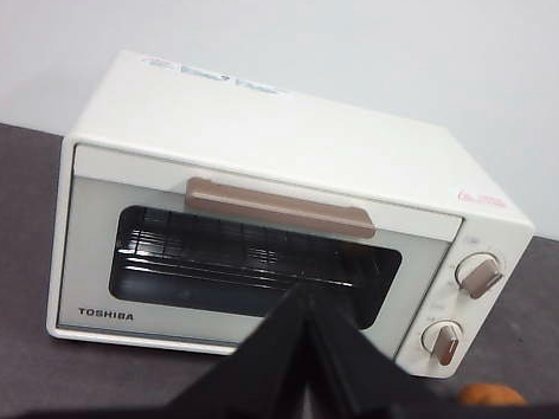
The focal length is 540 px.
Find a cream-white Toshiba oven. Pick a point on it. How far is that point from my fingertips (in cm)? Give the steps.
Where the fingertips would meet: pixel (309, 323), depth: about 12.3 cm
Cream-white Toshiba oven: pixel (216, 191), depth: about 36.3 cm
Ahead = object depth - fingertip depth = 36.3 - 12.3 = 24.0 cm
Right of the fingertips: about -6.1 cm
Down from the fingertips: about -3.2 cm
Distance = sqrt(ahead^2 + right^2 + down^2) = sqrt(24.0^2 + (-6.1)^2 + (-3.2)^2) = 25.0 cm
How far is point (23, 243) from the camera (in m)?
0.560
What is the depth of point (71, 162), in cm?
35.9
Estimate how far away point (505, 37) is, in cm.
79.5
